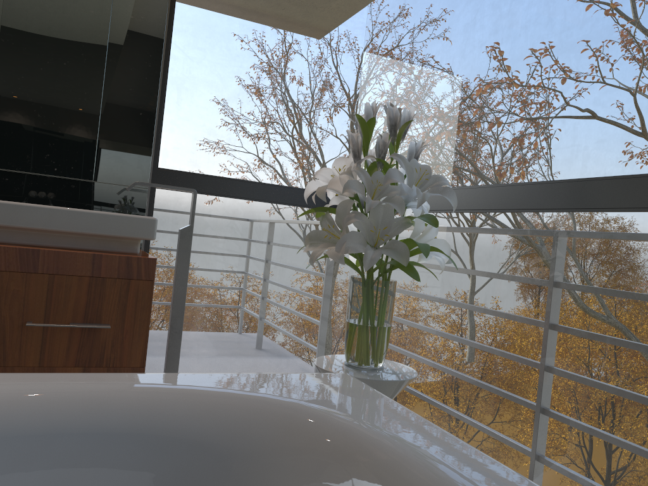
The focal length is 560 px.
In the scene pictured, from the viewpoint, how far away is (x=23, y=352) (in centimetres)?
188

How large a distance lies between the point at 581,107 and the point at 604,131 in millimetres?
232

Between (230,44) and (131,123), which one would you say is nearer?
(131,123)

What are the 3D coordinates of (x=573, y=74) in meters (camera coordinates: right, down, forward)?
(1.55, -1.01, 3.49)

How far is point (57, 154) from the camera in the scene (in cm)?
230

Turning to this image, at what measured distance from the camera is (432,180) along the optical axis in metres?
1.58

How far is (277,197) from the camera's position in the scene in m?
2.74

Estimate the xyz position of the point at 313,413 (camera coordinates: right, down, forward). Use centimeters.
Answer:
(-2, 34, 109)

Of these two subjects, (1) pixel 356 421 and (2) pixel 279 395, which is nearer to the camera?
(1) pixel 356 421

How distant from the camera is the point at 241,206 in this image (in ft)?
16.9

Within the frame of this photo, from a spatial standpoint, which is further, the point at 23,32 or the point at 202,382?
the point at 23,32

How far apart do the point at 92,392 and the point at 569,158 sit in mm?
3131

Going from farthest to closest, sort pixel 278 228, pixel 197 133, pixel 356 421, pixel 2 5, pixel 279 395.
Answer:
pixel 278 228 → pixel 197 133 → pixel 2 5 → pixel 279 395 → pixel 356 421

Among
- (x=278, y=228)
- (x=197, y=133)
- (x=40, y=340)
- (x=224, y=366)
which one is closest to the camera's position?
(x=40, y=340)

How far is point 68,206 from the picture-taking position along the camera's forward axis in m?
2.34

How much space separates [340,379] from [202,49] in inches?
169

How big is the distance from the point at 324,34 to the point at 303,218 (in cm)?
493

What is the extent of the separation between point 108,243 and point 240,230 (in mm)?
3120

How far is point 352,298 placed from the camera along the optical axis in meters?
1.61

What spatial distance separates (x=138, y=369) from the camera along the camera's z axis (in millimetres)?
2036

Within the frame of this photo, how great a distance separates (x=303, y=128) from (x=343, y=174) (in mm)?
4018

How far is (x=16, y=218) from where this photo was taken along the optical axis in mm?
1915

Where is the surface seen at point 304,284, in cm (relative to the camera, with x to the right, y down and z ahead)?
(-19, 46, 544)
